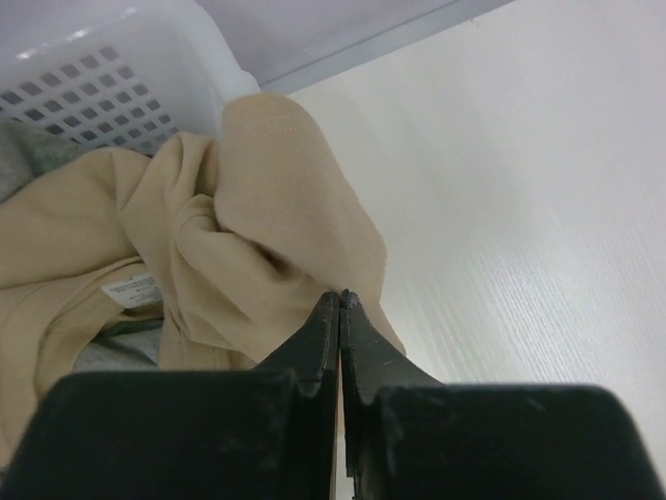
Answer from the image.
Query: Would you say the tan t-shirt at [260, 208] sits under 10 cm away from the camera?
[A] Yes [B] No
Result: [B]
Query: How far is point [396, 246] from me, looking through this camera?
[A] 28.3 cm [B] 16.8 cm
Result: [A]
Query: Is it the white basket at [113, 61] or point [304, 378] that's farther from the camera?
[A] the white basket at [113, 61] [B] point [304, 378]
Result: [A]
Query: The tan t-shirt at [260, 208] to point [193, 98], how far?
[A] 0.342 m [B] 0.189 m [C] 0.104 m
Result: [C]
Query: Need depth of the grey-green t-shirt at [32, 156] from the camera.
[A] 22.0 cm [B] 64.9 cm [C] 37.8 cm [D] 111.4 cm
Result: [A]
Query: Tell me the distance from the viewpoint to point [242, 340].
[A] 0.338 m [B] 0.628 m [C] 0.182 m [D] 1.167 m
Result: [C]
